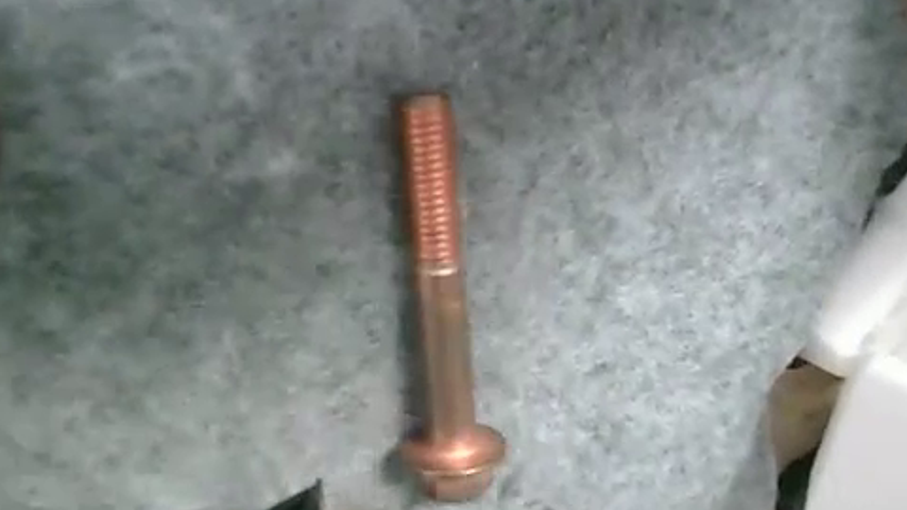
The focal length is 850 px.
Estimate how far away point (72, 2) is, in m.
0.121
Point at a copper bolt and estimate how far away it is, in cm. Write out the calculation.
Position in the image: (433, 297)
Opposite edges: (448, 98), (453, 499)
Apparent size = sqrt((453 - 448)^2 + (499 - 98)^2) = 401 px
True size ≈ 7.4 cm
Depth = focal length * true size / apparent size = 850 * 7.4 / 401 = 15.7 cm
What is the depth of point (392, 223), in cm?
14.8
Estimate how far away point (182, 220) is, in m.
0.139
